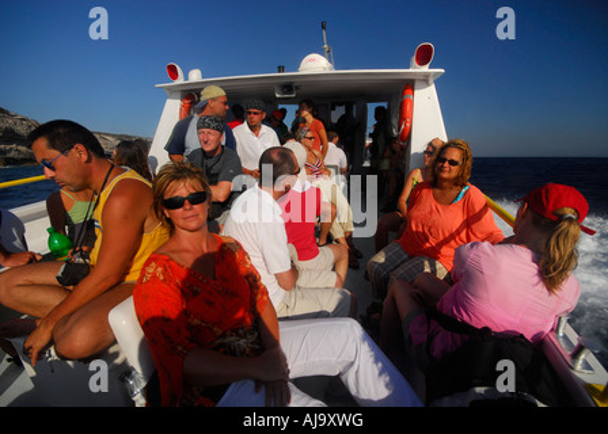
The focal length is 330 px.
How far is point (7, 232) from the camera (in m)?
1.63
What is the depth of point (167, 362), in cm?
96.8
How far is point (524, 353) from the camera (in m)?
1.00
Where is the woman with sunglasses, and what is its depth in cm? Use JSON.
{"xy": [239, 320], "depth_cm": 117.2}
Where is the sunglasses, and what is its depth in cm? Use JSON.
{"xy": [182, 200], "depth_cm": 112.5}
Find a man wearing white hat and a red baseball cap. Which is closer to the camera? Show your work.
Man wearing white hat: at (254, 137), depth ≈ 261.6 cm
Red baseball cap: at (558, 201), depth ≈ 107.1 cm
Compare the depths: 107.1 < 261.6
Closer to the camera: red baseball cap
